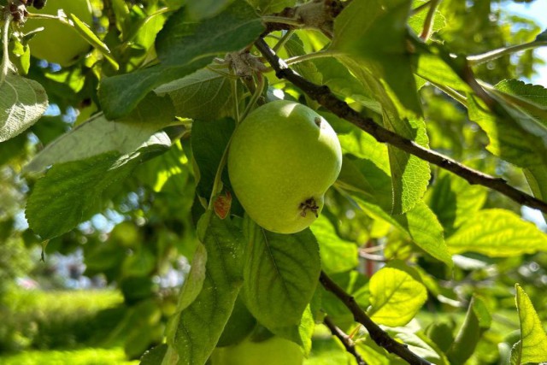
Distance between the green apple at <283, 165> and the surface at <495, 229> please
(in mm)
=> 299
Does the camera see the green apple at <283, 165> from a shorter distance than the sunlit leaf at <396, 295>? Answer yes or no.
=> Yes
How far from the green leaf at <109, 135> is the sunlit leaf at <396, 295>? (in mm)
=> 248
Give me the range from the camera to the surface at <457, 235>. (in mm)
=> 646
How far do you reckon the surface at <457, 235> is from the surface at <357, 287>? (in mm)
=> 89
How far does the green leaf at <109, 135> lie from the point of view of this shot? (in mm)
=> 377
